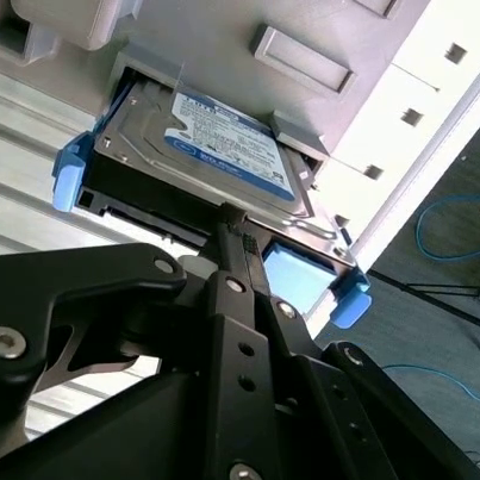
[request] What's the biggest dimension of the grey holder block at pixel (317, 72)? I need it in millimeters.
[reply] 58 mm
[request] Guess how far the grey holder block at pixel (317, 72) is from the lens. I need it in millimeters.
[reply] 264 mm
